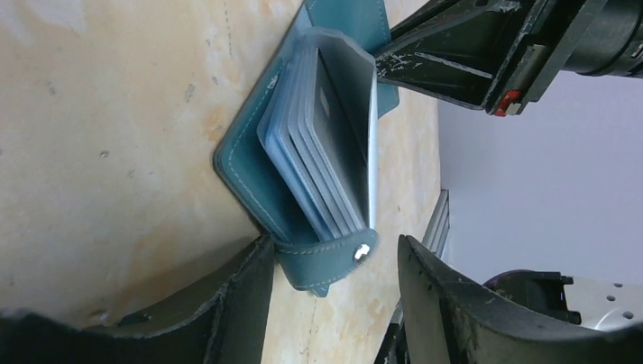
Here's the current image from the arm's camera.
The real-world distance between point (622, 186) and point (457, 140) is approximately 0.262 m.
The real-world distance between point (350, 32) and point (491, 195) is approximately 0.560 m.
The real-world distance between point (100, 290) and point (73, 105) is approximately 0.043 m.
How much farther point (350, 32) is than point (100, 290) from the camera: 0.119 m.
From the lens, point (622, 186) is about 0.590 m away.
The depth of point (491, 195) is 0.681 m.
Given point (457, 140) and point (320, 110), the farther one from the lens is point (457, 140).
